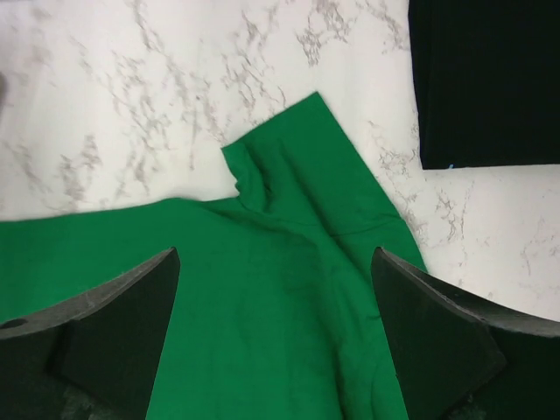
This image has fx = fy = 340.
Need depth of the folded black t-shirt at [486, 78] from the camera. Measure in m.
about 0.362 m
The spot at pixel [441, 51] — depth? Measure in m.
about 0.374 m
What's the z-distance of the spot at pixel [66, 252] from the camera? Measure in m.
about 0.445 m
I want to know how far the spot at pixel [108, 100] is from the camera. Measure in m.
about 0.467 m
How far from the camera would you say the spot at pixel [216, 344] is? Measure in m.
about 0.392 m
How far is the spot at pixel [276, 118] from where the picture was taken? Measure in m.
about 0.419 m
